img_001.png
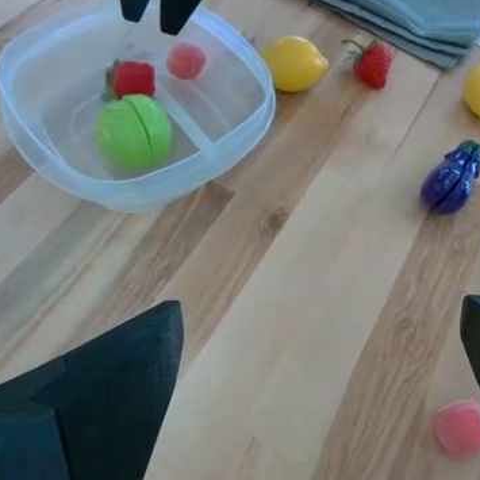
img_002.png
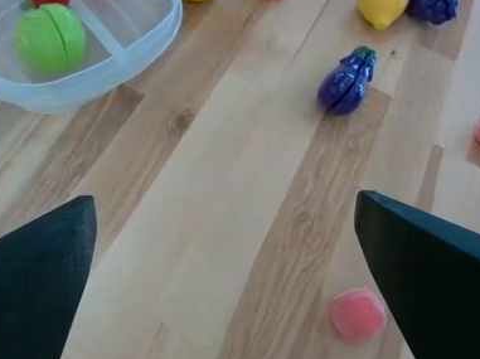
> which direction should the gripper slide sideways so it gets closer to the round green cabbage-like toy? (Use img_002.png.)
left
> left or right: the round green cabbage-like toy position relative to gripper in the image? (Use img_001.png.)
left
